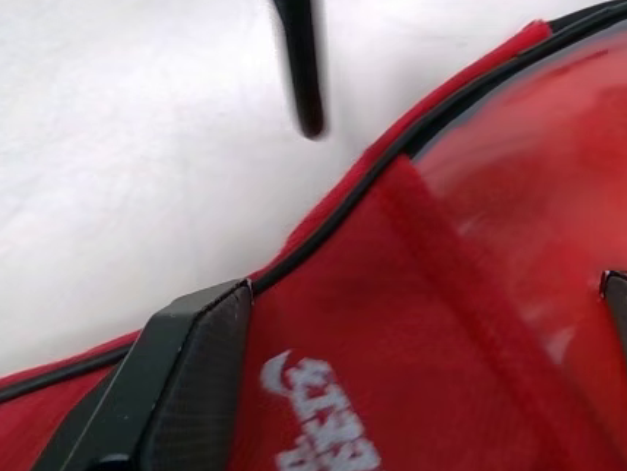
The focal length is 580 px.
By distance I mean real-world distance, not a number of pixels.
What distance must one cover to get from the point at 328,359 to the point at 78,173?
91mm

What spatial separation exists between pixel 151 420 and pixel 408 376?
1.85 inches

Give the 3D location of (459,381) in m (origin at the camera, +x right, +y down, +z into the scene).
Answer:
(0.025, 0.025, 0.095)

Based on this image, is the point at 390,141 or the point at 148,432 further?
the point at 390,141

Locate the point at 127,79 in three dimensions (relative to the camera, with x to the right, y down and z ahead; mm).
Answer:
(-53, -45, 170)

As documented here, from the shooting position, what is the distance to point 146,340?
0.075 meters

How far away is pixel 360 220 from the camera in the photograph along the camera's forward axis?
115 mm

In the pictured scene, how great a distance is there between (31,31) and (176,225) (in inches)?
3.61

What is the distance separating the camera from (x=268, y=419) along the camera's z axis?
9.2cm

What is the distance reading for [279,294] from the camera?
0.355 ft

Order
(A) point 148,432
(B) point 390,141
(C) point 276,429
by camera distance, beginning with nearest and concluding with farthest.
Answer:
(A) point 148,432
(C) point 276,429
(B) point 390,141

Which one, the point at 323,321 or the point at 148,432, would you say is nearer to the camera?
the point at 148,432

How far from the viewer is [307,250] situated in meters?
0.113

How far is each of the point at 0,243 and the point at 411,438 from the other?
0.107m

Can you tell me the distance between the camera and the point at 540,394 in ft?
0.297

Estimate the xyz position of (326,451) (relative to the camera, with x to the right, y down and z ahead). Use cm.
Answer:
(0.2, 3.4, 8.9)

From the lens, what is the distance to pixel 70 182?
0.497ft

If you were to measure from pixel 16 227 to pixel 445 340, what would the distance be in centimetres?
10.6

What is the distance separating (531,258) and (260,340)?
0.052 meters

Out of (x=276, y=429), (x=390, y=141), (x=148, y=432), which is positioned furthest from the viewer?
(x=390, y=141)

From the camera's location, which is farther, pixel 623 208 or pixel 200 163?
pixel 200 163

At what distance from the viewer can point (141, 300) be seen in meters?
0.130

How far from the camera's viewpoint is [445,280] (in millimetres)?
104
